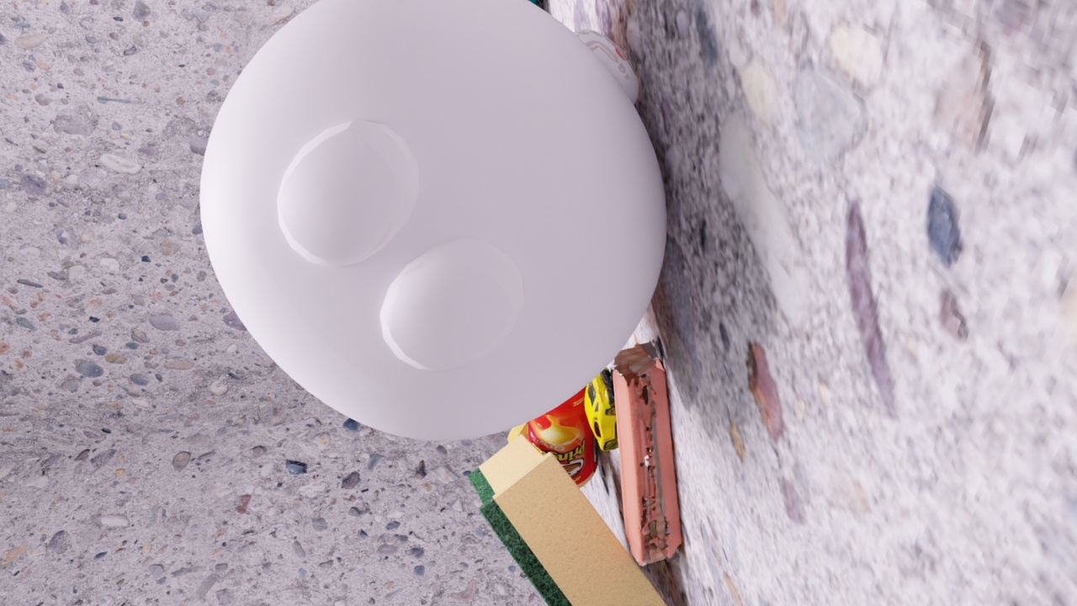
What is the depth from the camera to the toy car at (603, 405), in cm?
75.4
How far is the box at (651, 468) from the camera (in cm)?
58.2
